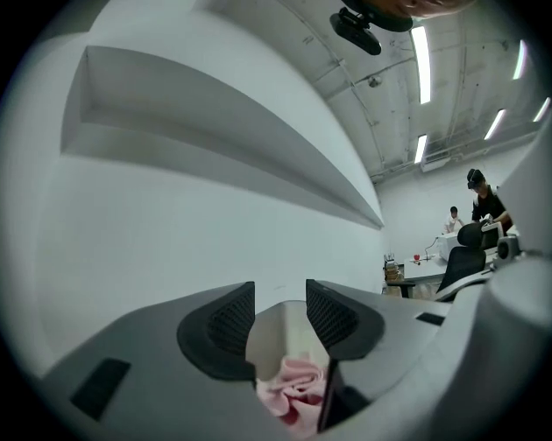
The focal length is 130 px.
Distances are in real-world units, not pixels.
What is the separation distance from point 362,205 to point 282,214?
1014mm

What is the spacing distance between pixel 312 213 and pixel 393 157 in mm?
3871

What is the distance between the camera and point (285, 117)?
11.82 inches

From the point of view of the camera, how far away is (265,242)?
36.8cm

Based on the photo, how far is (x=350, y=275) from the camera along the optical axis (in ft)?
2.59

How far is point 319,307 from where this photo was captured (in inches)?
3.00

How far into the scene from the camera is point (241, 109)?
0.821 feet

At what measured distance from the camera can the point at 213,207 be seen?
0.943 ft

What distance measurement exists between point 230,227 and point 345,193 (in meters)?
0.78

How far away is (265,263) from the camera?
13.79 inches

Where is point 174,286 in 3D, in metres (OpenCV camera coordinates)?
(-0.186, 0.122, 0.195)

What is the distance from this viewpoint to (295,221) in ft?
1.61

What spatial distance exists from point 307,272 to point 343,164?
1.948 ft

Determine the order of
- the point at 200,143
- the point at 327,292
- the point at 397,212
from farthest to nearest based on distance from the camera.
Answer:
the point at 397,212, the point at 200,143, the point at 327,292

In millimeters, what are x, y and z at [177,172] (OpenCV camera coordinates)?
(-215, -104, 241)

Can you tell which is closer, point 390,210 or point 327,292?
point 327,292

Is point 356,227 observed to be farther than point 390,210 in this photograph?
No
